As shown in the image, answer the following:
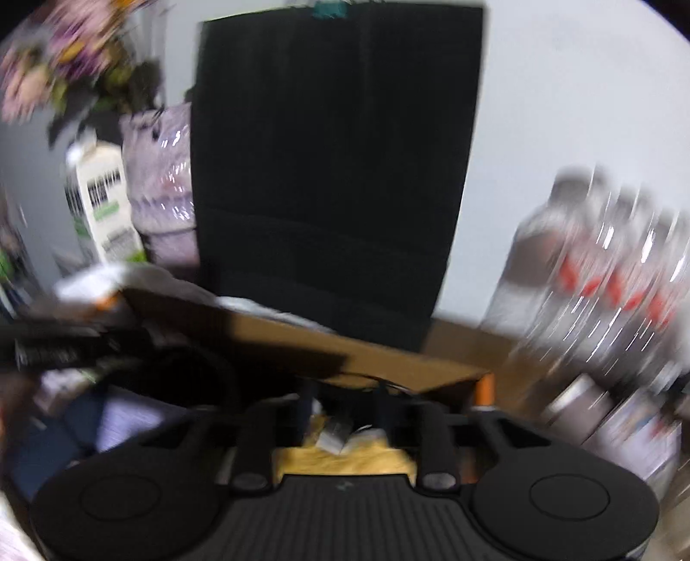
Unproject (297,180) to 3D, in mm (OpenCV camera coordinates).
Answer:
(-41, -108, 248)

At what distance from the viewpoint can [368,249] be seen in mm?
256

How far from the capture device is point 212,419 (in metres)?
0.078

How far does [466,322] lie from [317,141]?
28.8 centimetres

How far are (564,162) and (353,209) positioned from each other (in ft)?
0.732

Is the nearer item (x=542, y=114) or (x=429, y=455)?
(x=429, y=455)

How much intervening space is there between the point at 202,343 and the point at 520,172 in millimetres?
340

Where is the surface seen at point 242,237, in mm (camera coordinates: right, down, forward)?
(-102, -73, 298)

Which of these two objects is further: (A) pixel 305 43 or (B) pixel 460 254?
(B) pixel 460 254

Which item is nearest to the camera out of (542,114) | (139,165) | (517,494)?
(517,494)

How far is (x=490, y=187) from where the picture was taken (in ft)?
0.955

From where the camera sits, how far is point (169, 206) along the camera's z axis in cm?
30.7

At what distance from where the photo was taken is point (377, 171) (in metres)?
0.218

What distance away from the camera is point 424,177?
0.671ft

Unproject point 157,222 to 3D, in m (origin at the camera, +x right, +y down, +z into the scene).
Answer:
(-0.220, -0.103, 0.316)

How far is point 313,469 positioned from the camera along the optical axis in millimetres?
139

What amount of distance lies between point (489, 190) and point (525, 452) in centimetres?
30.2

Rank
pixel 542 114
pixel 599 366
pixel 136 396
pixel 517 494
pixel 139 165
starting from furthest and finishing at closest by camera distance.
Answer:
pixel 599 366 > pixel 139 165 > pixel 542 114 > pixel 136 396 > pixel 517 494

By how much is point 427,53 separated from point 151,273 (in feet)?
1.135

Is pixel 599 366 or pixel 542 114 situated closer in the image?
pixel 542 114

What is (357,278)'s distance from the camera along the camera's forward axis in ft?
0.908

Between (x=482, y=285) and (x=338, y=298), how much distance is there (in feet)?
0.604

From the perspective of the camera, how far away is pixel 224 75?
209mm
